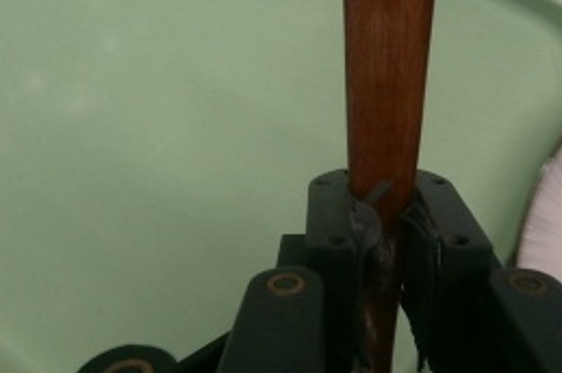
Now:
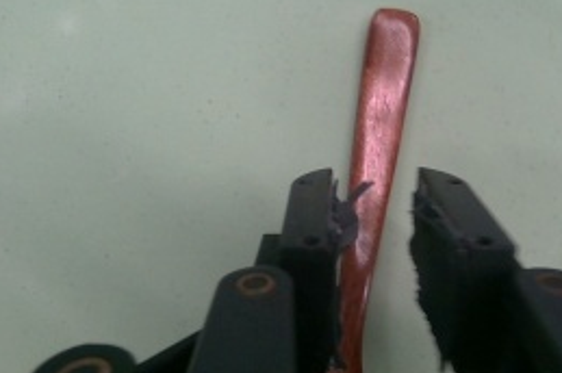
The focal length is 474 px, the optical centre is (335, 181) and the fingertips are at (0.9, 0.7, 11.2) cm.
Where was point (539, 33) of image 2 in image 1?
[448, 20]
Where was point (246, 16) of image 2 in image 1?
[238, 28]
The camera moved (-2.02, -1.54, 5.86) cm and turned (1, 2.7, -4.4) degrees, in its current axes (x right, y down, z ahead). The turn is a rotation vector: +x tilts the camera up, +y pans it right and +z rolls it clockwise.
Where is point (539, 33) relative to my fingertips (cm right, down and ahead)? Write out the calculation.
Match in image 1: (448, 20)
Lens distortion: small
With the camera's turn undone = (448, 20) rotated by (-1, -2.7, 4.4) degrees = (436, 39)
Disparity in x = 436 - 539 = -103 px
Pixels from centre = 436 - 335 = 101 px
Depth = (focal length * move right - pixels from centre * move ahead) / disparity = (474 * (-2.02) - 101 * 5.86) / (-103) = (-957.48 - 591.86) / (-103) = -1549.34 / (-103) = 15.0 cm
Right of the camera = (x - centre x) * depth / focal length = (539 - 335) * 15.0 / 474 = 6.5 cm
Down from the camera = (y - centre y) * depth / focal length = (33 - 181) * 15.0 / 474 = -4.7 cm
From the fingertips = (right, down, depth) - fingertips = (6.5, -4.7, 15.0) - (0.9, 0.7, 11.2) = (5.6, -5.4, 3.8) cm
If I closed now, would that point be between the fingertips? no
